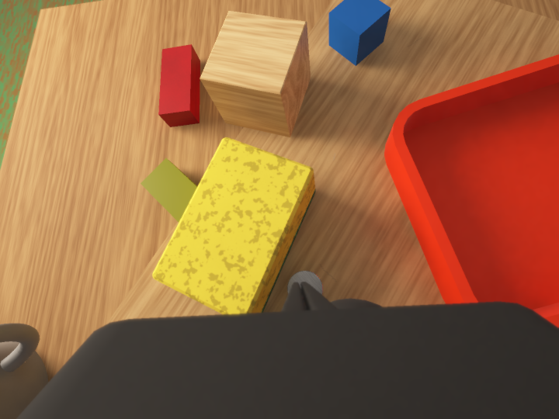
As the crow flies, the sponge at pixel [237, 229] to the block at pixel [170, 188] is 6.9 centimetres.
Out of the spot at pixel [140, 299] and the sponge at pixel [237, 229], closest to the camera is the sponge at pixel [237, 229].
In the depth comparison of the spot at pixel [224, 32] and the spot at pixel [357, 334], the closer one is the spot at pixel [357, 334].
